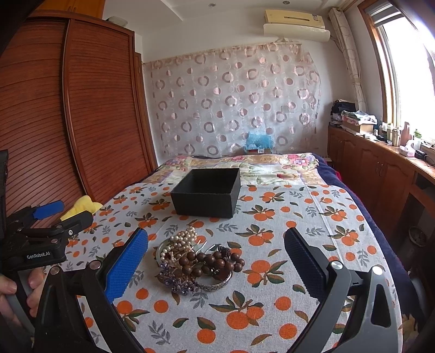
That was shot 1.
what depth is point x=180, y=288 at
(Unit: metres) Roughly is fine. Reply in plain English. About 0.2 metres from the camera.
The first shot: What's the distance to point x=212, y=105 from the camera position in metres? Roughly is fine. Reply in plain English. Depth: 2.0 metres.
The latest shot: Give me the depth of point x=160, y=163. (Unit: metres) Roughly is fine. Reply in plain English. It's roughly 2.5 metres from the lens.
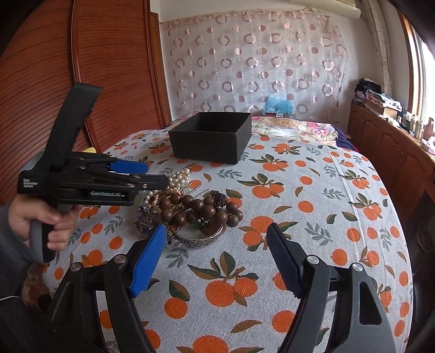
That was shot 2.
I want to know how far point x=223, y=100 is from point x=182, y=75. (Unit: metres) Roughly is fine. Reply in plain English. roughly 0.7 metres
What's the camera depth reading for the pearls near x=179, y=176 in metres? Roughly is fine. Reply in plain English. Around 0.2 metres.
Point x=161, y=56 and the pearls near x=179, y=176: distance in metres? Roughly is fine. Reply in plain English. Best guess: 2.4 metres.
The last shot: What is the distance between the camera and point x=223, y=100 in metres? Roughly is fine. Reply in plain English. It's roughly 2.0 metres from the lens.
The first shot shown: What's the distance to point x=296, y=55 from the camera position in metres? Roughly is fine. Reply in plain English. It's about 1.5 metres away.
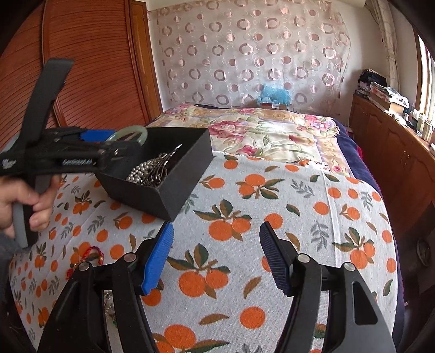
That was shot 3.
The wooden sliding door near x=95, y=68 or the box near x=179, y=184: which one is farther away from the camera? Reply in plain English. The wooden sliding door is more distant.
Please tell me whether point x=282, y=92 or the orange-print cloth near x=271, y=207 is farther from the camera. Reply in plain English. Point x=282, y=92.
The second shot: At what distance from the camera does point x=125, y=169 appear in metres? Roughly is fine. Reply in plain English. Somewhere near 0.2 metres.
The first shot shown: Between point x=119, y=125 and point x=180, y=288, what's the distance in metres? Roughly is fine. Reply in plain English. I get 1.2 metres.
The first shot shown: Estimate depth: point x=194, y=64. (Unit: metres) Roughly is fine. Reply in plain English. The depth is 1.8 metres.
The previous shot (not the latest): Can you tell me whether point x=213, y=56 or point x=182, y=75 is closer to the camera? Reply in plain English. The nearer one is point x=213, y=56.
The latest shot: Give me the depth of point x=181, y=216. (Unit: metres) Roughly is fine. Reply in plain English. That's 0.2 metres.
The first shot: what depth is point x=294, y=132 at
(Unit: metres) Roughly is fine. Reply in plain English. Roughly 1.9 metres from the viewpoint.
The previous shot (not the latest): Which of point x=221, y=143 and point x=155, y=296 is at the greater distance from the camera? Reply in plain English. Point x=221, y=143 is further.
